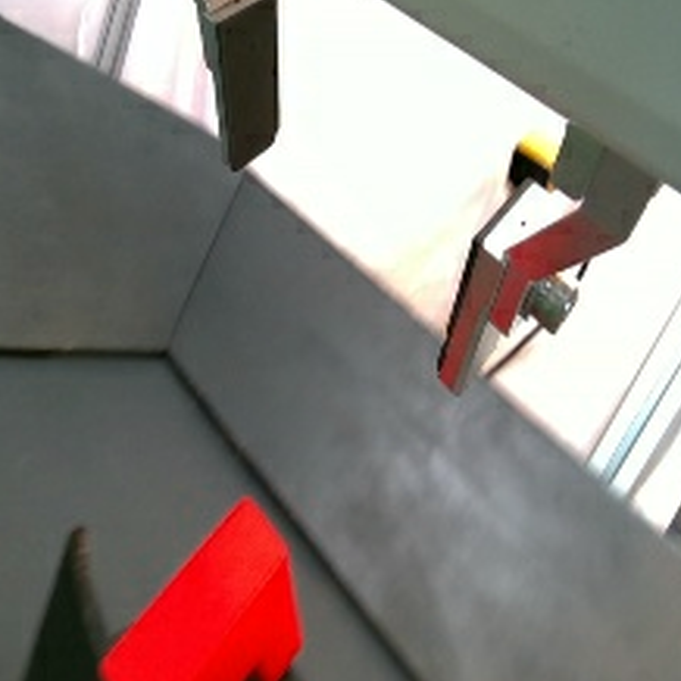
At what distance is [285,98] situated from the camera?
0.709m

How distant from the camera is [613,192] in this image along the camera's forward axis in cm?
8.5

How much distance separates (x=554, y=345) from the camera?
1.741 ft

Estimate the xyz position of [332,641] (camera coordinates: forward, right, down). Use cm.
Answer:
(34.4, -0.6, 15.9)

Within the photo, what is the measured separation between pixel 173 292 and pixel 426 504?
0.296m

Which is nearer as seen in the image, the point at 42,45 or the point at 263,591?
the point at 263,591

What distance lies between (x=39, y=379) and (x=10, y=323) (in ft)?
0.126

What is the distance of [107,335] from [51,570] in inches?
7.99

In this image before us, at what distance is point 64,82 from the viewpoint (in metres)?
0.415

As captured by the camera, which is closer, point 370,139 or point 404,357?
point 404,357

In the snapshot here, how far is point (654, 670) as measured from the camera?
35.5 cm

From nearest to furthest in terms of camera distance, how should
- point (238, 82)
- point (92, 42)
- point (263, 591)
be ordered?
point (238, 82) < point (263, 591) < point (92, 42)

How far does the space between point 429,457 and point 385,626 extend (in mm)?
114

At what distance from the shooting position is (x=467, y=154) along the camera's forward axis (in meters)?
0.581

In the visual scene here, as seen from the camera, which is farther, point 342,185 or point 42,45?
point 342,185

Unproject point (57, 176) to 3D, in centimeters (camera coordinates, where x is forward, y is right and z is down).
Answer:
(40.2, -24.2, -10.5)

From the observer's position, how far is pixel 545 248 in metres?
0.095

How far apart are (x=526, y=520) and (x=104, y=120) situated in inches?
18.12

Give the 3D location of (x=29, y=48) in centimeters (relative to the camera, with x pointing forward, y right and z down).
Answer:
(39.3, -26.2, -18.5)

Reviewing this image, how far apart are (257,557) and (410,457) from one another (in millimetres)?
275

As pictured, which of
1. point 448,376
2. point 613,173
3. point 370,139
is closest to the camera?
point 613,173

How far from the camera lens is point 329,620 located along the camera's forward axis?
1.177 feet

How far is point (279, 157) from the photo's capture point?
704 millimetres
